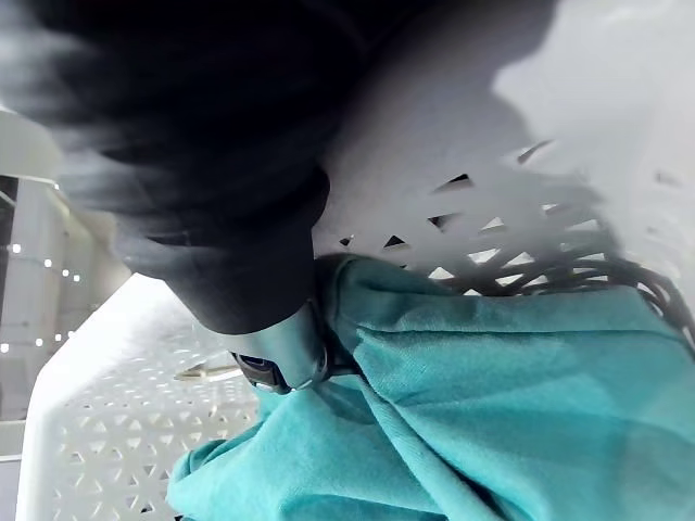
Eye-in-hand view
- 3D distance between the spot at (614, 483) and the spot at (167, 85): 10.5cm.
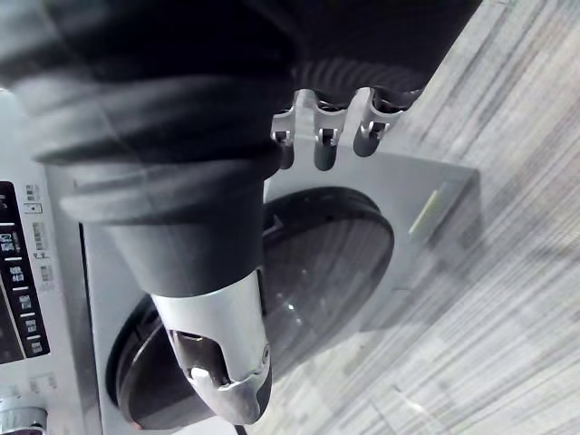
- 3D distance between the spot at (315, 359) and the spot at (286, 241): 86.0cm.
